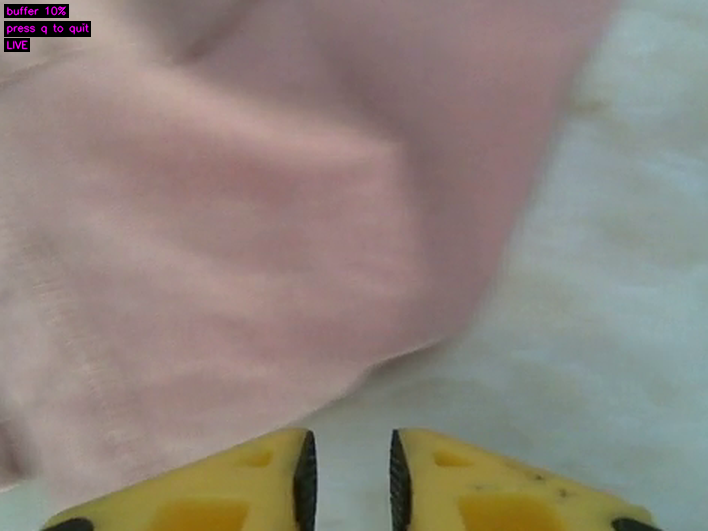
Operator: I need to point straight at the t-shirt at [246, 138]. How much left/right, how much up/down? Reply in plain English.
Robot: The sideways and vertical offset from the gripper's axis to the t-shirt at [246, 138] is 3.5 cm to the left and 1.6 cm up.
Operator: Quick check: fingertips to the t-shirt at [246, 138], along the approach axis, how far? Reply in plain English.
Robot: Depth-wise, along the approach, the t-shirt at [246, 138] lies in front of the fingers by 12.1 cm.
